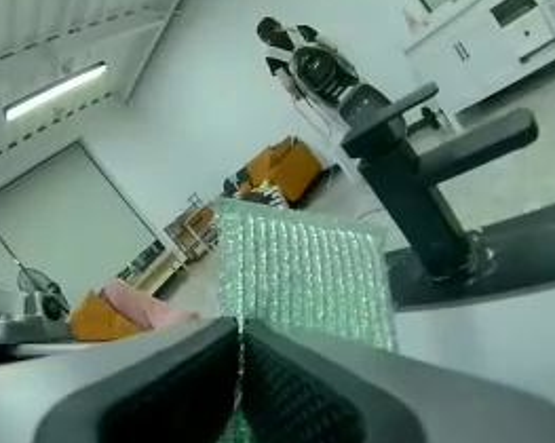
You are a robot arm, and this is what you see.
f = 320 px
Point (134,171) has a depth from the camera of 171.9 in.
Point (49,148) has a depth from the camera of 142.5 in.
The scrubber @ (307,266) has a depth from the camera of 5.8 in.
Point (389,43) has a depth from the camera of 94.5 in.
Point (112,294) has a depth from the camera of 60.1 in.
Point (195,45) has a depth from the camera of 128.9 in.
